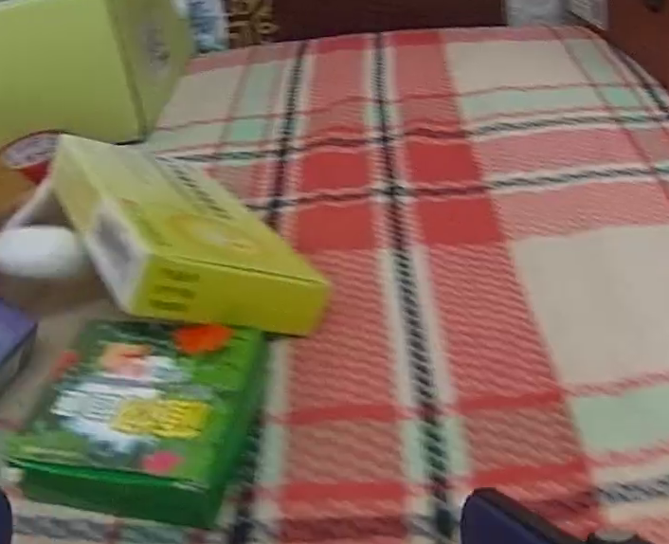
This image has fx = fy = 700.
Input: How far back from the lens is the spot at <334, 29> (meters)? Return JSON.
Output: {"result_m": 0.50}
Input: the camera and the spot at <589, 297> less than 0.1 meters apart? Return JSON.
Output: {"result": false}
